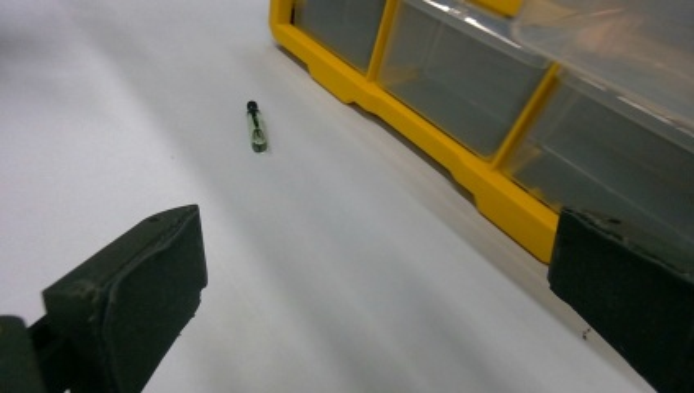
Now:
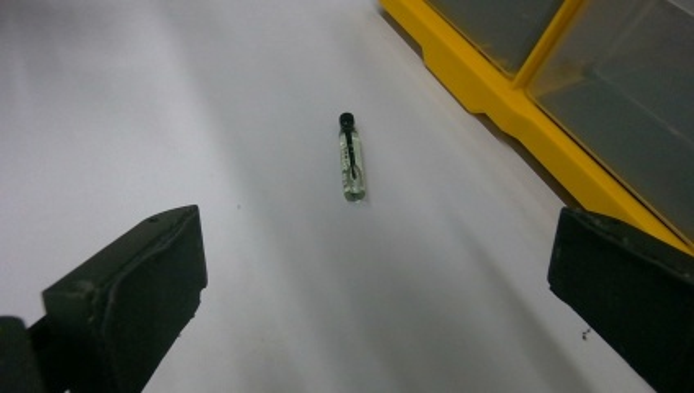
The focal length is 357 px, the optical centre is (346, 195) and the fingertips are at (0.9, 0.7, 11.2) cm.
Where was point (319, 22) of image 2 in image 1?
[228, 51]
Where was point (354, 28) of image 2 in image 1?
[256, 56]
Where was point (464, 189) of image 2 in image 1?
[342, 145]
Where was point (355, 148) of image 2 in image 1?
[259, 120]
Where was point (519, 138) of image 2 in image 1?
[377, 113]
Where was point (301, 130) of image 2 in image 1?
[217, 113]
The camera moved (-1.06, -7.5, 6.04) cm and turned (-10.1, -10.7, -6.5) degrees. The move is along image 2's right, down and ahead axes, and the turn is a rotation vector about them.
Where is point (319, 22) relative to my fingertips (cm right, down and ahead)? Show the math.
Same point in image 1: (228, 51)
Lens distortion: small
With the camera's turn undone = (228, 51) rotated by (10.1, 10.7, 6.5) degrees = (312, -31)
Disparity in y = -31 − 22 = -53 px
Pixels from centre = -31 − 195 = -226 px
Depth = (focal length × move down − pixels from centre × move ahead) ÷ disparity = (357 × (-7.5) − (-226) × 6.04) ÷ (-53) = (-2677.5 − (-1365.04)) ÷ (-53) = -1312.46 ÷ (-53) = 24.8 cm
Right of the camera = (x − centre x) × depth ÷ focal length = (319 − 346) × 24.8 ÷ 357 = -1.9 cm
Down from the camera = (y − centre y) × depth ÷ focal length = (22 − 195) × 24.8 ÷ 357 = -12.0 cm
From the fingertips = (right, down, depth) − fingertips = (-1.9, -12.0, 24.8) − (0.9, 0.7, 11.2) = (-2.8, -12.7, 13.6) cm
Between the fingers? no
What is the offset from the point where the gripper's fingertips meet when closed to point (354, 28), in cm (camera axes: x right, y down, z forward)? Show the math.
Same point in image 1: (256, 56)
Lens distortion: small
With the camera's turn undone = (256, 56) rotated by (10.1, 10.7, 6.5) degrees = (340, -24)
Disparity in y = -24 − 28 = -52 px
Pixels from centre = -24 − 195 = -219 px
Depth = (focal length × move down − pixels from centre × move ahead) ÷ disparity = (357 × (-7.5) − (-219) × 6.04) ÷ (-52) = (-2677.5 − (-1322.76)) ÷ (-52) = -1354.74 ÷ (-52) = 26.1 cm
Right of the camera = (x − centre x) × depth ÷ focal length = (354 − 346) × 26.1 ÷ 357 = 0.6 cm
Down from the camera = (y − centre y) × depth ÷ focal length = (28 − 195) × 26.1 ÷ 357 = -12.2 cm
From the fingertips = (right, down, depth) − fingertips = (0.6, -12.2, 26.1) − (0.9, 0.7, 11.2) = (-0.3, -12.9, 14.9) cm
Between the fingers? no
